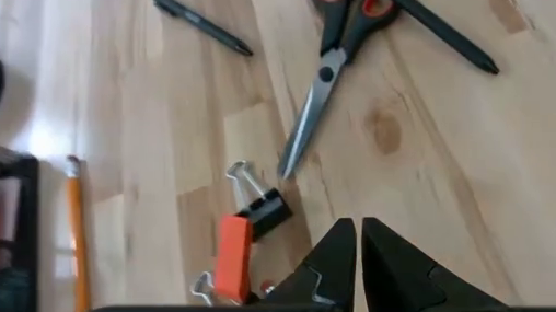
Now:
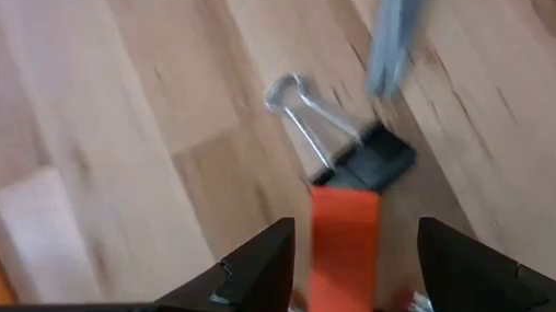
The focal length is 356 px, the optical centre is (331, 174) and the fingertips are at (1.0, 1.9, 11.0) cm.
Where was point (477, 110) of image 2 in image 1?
[332, 190]
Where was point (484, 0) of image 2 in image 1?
[349, 131]
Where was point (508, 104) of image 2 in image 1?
[349, 189]
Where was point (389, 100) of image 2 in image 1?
[287, 180]
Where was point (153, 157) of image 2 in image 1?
[168, 195]
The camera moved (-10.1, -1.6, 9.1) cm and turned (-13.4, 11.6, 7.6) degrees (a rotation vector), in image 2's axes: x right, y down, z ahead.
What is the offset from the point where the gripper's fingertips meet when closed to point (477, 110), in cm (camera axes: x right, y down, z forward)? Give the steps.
Same point in image 1: (332, 190)
Lens distortion: small
Without the rotation = (332, 190) rotated by (13.4, -11.6, -7.6) degrees = (255, 110)
Disparity in x = 255 - 477 = -222 px
Pixels from centre = 255 - 331 = -76 px
Depth = (focal length * move right - pixels from centre * move ahead) / disparity = (356 * (-10.1) - (-76) * 9.1) / (-222) = (-3595.6 - (-691.6)) / (-222) = -2904 / (-222) = 13.1 cm
Right of the camera = (x - centre x) * depth / focal length = (477 - 331) * 13.1 / 356 = 5.4 cm
Down from the camera = (y - centre y) * depth / focal length = (110 - 174) * 13.1 / 356 = -2.4 cm
Offset = (right, down, depth) - fingertips = (5.4, -2.4, 13.1) - (1.0, 1.9, 11.0) = (4.4, -4.3, 2.1) cm
Between the fingers? no
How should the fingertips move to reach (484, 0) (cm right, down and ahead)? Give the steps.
Same point in image 1: (349, 131)
Lens distortion: small
Without the rotation = (349, 131) rotated by (13.4, -11.6, -7.6) degrees = (263, 44)
Disparity in x = 263 - 484 = -221 px
Pixels from centre = 263 - 331 = -68 px
Depth = (focal length * move right - pixels from centre * move ahead) / disparity = (356 * (-10.1) - (-68) * 9.1) / (-221) = (-3595.6 - (-618.8)) / (-221) = -2976.8 / (-221) = 13.5 cm
Right of the camera = (x - centre x) * depth / focal length = (484 - 331) * 13.5 / 356 = 5.8 cm
Down from the camera = (y - centre y) * depth / focal length = (0 - 174) * 13.5 / 356 = -6.6 cm
Offset = (right, down, depth) - fingertips = (5.8, -6.6, 13.5) - (1.0, 1.9, 11.0) = (4.8, -8.5, 2.5) cm
Between the fingers? no
